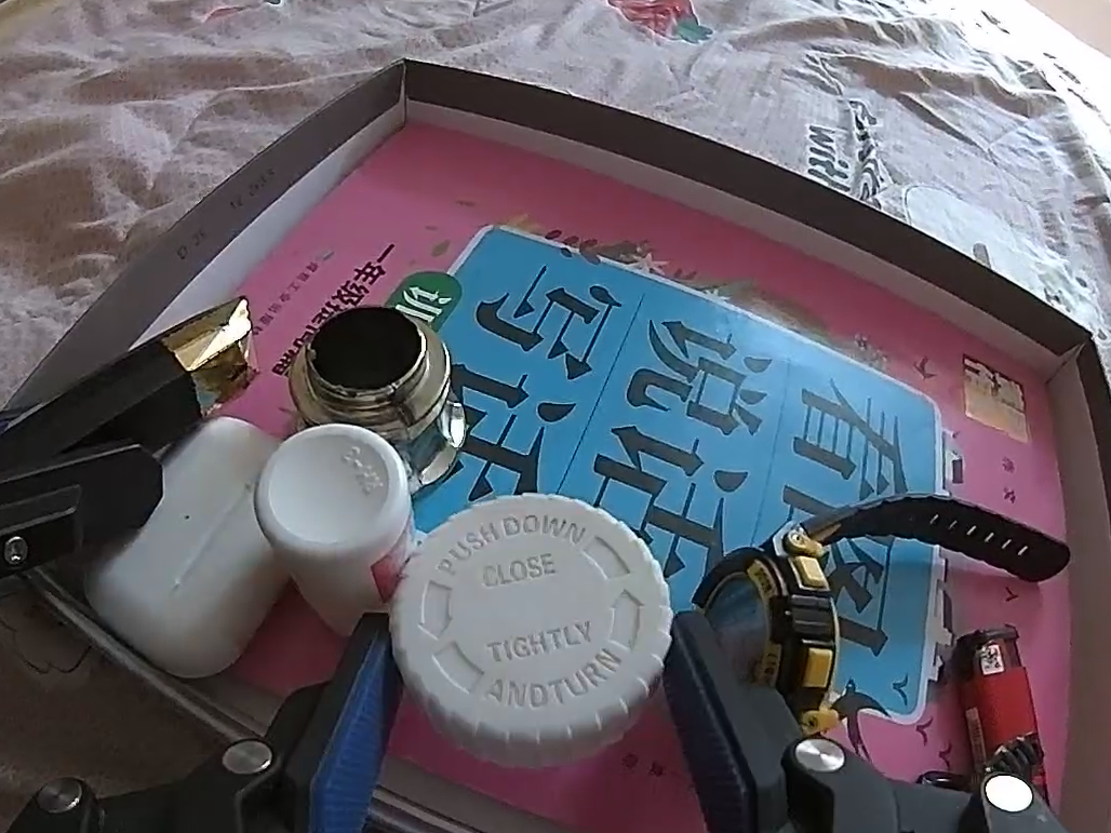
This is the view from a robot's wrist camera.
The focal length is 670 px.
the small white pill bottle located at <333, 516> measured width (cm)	2.5
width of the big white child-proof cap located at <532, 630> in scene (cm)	4.7
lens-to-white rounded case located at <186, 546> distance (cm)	12.2
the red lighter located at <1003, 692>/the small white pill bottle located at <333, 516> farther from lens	red lighter
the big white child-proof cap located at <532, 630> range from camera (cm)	10.7
